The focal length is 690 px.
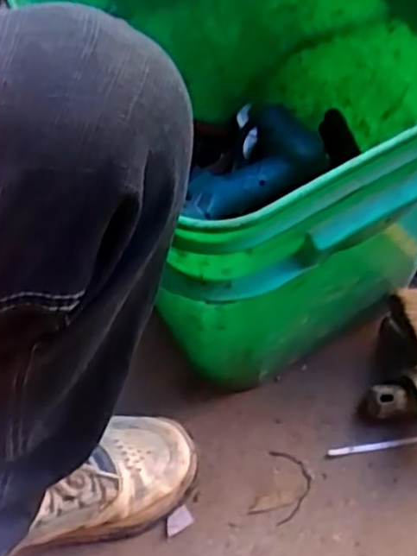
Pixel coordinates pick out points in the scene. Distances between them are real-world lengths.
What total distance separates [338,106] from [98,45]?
476mm

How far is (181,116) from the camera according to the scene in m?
0.313

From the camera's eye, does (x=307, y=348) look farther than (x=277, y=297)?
Yes

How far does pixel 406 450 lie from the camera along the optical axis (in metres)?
0.661

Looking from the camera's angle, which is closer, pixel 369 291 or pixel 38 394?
pixel 38 394

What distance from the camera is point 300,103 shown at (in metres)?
0.759

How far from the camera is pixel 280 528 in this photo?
0.634m

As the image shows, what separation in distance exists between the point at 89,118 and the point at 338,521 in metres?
0.493

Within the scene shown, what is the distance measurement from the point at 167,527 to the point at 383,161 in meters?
0.393

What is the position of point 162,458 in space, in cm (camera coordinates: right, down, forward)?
(-4.2, 16.5, 62.2)

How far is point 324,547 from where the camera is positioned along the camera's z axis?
24.63 inches

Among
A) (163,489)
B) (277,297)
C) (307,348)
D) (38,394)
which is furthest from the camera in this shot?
(307,348)

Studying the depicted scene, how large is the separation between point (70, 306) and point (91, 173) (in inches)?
2.57

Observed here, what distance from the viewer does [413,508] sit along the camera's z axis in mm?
637

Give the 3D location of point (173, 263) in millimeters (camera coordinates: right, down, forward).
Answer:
(-23, -9, 454)

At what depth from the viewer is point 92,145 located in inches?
10.77

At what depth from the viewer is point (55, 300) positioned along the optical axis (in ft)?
1.002

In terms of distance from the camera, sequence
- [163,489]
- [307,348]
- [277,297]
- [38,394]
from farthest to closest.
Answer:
[307,348], [163,489], [277,297], [38,394]

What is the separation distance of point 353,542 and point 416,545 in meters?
0.056

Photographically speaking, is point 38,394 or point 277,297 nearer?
point 38,394

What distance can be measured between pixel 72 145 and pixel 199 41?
1.383ft

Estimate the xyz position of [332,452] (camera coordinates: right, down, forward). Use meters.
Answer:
(0.119, 0.168, 0.661)

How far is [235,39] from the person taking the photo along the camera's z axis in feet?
2.203
